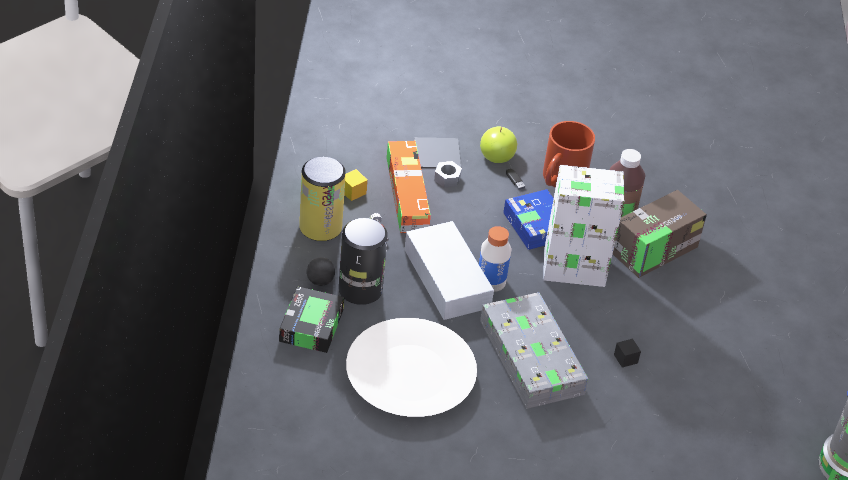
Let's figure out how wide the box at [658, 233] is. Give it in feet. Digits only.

0.3

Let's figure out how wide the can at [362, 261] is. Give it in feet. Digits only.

0.2

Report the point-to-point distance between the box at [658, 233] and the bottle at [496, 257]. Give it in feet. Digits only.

0.9

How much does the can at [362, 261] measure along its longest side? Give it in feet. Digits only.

0.4

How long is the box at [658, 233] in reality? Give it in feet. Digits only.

0.5

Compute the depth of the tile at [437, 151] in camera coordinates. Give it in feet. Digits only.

9.0

